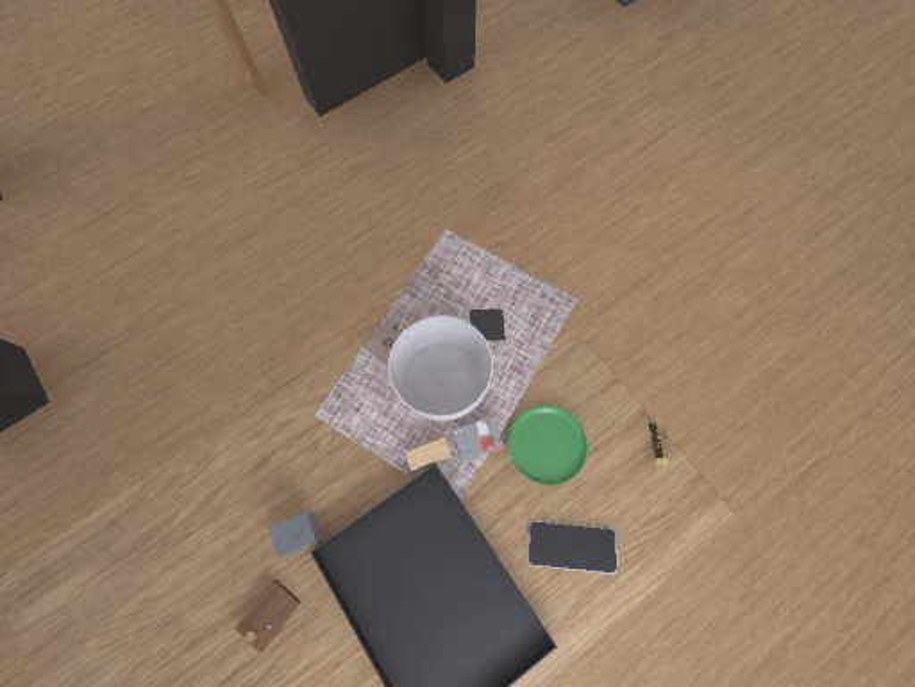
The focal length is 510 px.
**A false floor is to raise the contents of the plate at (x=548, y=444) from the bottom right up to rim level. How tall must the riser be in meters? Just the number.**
0.010

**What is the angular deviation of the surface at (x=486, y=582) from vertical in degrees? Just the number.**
90

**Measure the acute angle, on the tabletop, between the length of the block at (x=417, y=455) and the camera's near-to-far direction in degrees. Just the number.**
72

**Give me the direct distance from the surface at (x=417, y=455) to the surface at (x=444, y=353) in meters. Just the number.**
0.196

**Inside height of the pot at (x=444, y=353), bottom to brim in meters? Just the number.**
0.097

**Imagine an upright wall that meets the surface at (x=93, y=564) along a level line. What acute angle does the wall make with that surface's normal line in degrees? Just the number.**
0

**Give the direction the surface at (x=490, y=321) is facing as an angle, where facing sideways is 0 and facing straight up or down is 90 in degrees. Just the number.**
90

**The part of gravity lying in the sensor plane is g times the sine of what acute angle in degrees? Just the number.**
19

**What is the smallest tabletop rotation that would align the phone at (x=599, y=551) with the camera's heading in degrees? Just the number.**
83

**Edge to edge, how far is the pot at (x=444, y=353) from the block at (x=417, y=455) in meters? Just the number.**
0.028

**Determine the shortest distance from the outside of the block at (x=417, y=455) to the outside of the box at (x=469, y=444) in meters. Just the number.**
0.015

